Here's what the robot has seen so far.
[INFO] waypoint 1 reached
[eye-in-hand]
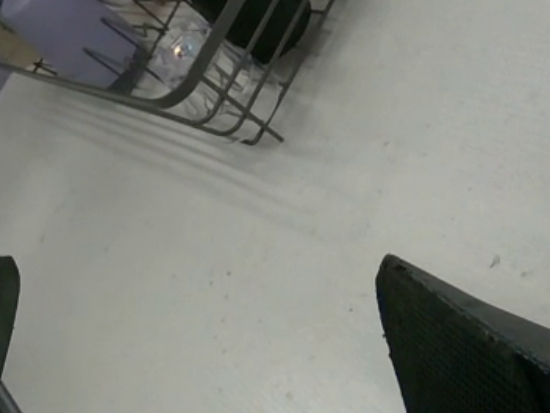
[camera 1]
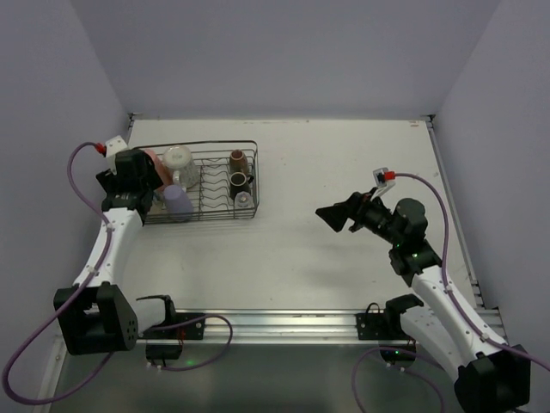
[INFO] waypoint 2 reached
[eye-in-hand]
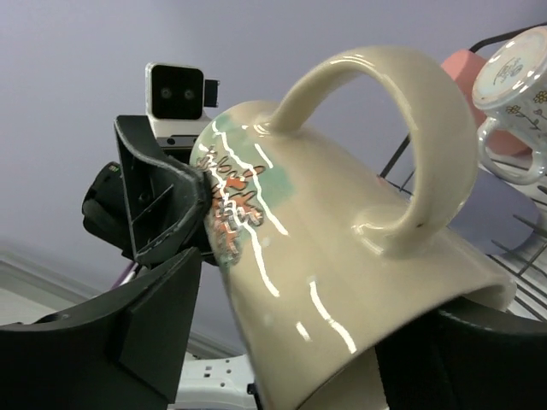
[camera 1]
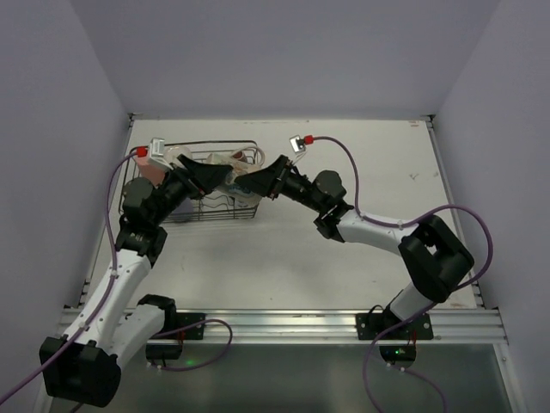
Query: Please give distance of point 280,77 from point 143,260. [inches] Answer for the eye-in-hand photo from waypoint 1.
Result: 6.8 in
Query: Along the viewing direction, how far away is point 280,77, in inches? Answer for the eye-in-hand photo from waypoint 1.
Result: 17.9 in
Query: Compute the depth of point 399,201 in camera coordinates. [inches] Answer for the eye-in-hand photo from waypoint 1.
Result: 14.4 in
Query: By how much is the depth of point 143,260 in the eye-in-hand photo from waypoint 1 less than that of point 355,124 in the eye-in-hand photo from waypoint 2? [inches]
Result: 5.3 in
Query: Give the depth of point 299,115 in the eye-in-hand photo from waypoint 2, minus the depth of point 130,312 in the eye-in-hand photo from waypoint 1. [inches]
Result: -12.8 in
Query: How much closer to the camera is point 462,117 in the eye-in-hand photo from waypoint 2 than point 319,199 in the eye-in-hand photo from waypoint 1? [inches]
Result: 12.3 in
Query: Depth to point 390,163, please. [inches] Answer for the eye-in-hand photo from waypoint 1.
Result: 14.9 in
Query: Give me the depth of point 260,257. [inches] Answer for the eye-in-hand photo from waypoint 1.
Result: 16.0 in
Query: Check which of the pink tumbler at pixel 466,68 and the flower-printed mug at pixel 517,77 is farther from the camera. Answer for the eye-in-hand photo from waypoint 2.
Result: the pink tumbler
